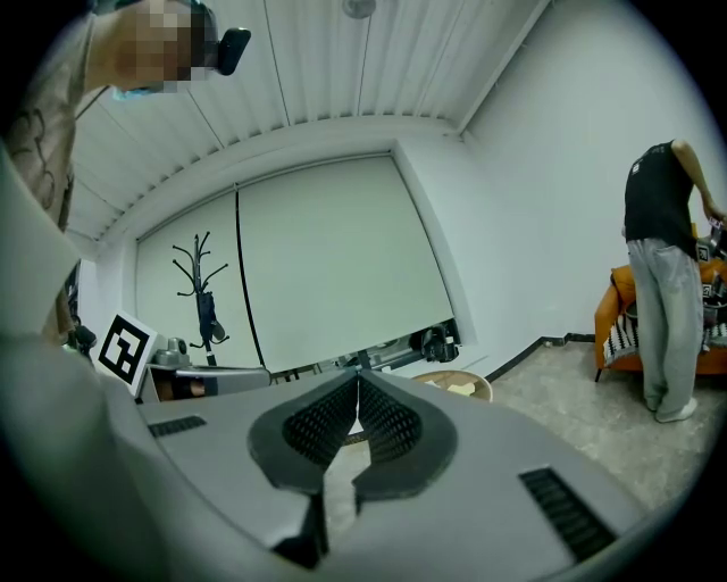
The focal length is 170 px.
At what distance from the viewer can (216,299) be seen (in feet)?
4.203

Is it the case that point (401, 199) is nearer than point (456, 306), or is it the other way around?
point (456, 306)

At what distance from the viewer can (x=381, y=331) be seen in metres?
1.379

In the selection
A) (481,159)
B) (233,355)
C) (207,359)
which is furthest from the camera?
(481,159)

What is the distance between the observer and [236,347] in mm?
1249

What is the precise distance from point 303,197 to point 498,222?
1.984m

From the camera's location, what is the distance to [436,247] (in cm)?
148.7

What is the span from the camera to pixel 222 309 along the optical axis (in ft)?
4.190

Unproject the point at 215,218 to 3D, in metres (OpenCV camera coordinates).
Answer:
(-1.496, -0.722, 1.381)

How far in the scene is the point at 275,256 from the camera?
1.386 metres

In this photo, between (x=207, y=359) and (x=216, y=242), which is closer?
(x=207, y=359)

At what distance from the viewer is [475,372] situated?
4.009 ft

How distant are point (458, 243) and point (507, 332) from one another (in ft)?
3.139

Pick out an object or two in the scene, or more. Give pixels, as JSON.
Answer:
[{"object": "table", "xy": [454, 387]}]

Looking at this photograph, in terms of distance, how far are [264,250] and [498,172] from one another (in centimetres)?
258.4

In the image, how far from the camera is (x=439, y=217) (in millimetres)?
1373

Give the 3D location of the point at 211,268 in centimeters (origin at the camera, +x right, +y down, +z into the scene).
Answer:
(-139.9, -19.0, 131.2)

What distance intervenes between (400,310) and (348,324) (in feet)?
1.476
